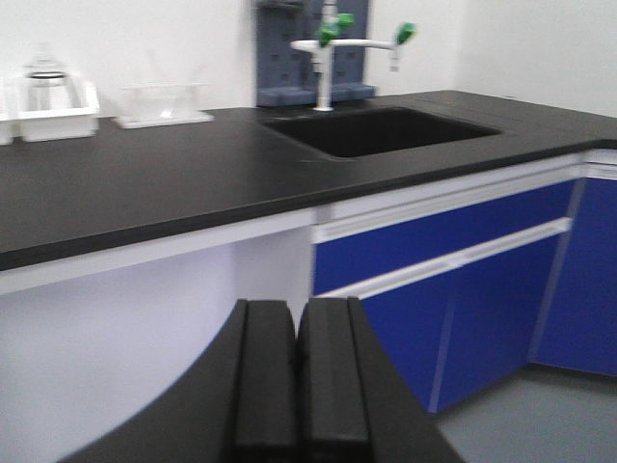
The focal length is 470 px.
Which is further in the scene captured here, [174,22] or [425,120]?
[425,120]

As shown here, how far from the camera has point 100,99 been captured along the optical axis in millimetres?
1233

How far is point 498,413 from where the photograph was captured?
4.342 feet

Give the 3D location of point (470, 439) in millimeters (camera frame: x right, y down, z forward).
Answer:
(441, 587, 1236)

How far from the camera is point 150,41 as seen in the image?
1.242 meters

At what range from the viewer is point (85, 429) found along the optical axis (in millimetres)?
946

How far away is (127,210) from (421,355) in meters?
0.755

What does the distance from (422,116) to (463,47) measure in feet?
1.779

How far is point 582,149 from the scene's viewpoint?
1104mm

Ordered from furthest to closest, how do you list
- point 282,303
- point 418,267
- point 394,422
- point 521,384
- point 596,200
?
point 521,384
point 596,200
point 418,267
point 282,303
point 394,422

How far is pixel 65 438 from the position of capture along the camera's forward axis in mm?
937

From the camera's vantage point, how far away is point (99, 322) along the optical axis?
0.859 metres

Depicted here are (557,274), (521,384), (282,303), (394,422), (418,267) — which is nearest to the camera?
(394,422)

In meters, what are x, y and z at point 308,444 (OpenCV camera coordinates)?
(0.001, 0.036, 0.073)

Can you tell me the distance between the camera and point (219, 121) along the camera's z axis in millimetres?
1231

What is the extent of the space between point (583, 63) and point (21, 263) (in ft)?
4.952

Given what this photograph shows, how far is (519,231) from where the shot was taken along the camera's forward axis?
45.03 inches

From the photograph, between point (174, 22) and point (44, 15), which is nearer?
point (44, 15)

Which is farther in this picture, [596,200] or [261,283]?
[596,200]

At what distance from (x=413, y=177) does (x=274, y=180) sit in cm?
24.9

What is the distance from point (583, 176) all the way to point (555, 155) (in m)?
0.198

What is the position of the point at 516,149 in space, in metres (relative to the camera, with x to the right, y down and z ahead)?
(0.459, -0.129, 1.015)

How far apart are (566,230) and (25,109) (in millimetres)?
1309
